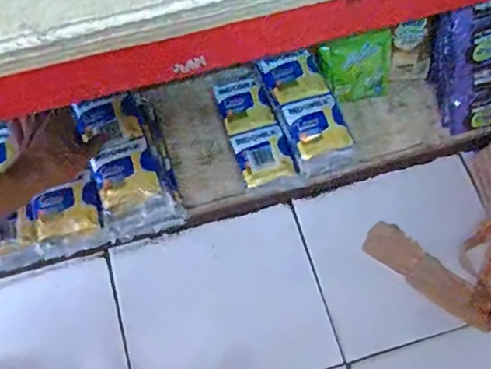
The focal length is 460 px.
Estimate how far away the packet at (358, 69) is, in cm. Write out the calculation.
Endpoints: (317, 58), (391, 58)
Actual size ~ 11.2 cm
Size in pixels = 391 - 317 = 74 px
Distance from the camera = focal length * actual size / size in pixels = 460 * 11.2 / 74 = 69.6 cm
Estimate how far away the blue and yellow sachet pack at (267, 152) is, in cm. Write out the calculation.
Endpoints: (237, 163), (290, 147)
Actual size ~ 7.9 cm
Size in pixels = sqrt((290 - 237)**2 + (163 - 147)**2) = 55 px
Distance from the camera = focal length * actual size / size in pixels = 460 * 7.9 / 55 = 66.1 cm
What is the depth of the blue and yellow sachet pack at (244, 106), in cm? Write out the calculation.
Endpoints: (232, 80), (250, 130)
Actual size ~ 8.0 cm
Size in pixels = sqrt((250 - 232)**2 + (130 - 80)**2) = 53 px
Distance from the camera = focal length * actual size / size in pixels = 460 * 8.0 / 53 = 69.4 cm
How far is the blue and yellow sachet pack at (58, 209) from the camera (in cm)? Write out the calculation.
Endpoints: (16, 227), (98, 201)
Actual size ~ 11.1 cm
Size in pixels = sqrt((98 - 16)**2 + (227 - 201)**2) = 86 px
Distance from the camera = focal length * actual size / size in pixels = 460 * 11.1 / 86 = 59.4 cm
